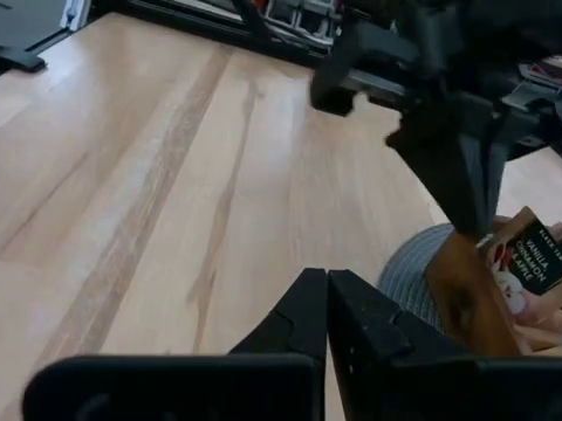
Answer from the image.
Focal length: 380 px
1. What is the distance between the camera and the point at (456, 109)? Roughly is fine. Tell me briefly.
The camera sees the point at (456, 109) at a depth of 8 inches.
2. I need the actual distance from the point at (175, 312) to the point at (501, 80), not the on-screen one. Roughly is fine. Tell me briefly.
Measured point to point, the point at (175, 312) and the point at (501, 80) are 9 inches apart.
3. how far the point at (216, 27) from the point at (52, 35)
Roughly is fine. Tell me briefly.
The estimated distance from the point at (52, 35) to the point at (216, 27) is 9 inches.
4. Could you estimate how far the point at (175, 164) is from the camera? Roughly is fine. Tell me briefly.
From the viewpoint of this photo, the point at (175, 164) is 13 inches away.
